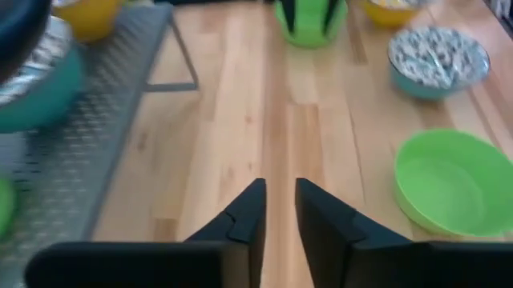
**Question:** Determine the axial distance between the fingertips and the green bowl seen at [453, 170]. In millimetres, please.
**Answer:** 183

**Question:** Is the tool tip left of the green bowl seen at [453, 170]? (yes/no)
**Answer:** yes

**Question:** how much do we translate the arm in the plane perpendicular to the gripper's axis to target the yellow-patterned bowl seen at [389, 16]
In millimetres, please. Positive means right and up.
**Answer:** (+204, +113)

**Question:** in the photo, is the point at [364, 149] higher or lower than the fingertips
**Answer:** higher

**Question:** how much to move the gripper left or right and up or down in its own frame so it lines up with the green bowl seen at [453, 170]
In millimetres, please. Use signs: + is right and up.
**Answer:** (+222, -77)

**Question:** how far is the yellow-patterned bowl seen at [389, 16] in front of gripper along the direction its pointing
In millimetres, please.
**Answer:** 375

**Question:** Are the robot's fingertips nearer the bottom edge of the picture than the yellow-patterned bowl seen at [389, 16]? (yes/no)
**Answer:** yes

